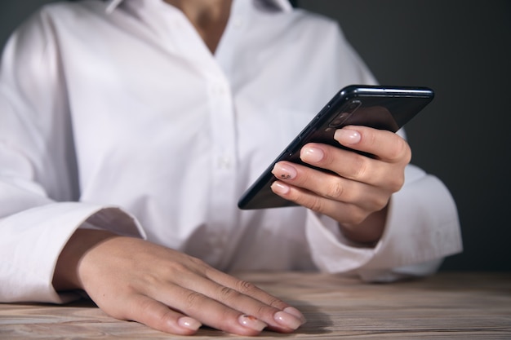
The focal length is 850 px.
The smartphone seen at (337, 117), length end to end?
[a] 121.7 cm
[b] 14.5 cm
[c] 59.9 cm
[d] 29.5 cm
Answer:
b
